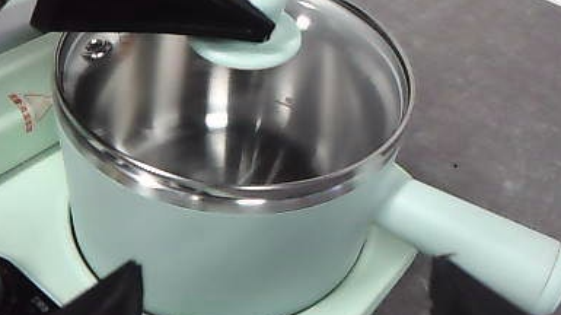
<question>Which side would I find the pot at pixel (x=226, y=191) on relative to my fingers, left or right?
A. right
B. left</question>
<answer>B</answer>
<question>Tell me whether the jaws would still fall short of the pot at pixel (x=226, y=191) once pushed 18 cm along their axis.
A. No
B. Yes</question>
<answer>A</answer>
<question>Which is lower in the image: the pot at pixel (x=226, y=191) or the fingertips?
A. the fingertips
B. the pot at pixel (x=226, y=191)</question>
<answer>A</answer>
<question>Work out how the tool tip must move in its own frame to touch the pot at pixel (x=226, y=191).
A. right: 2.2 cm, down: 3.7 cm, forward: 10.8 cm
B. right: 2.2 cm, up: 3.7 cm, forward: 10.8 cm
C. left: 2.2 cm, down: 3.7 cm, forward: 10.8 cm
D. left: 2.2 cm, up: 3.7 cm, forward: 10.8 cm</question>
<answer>C</answer>
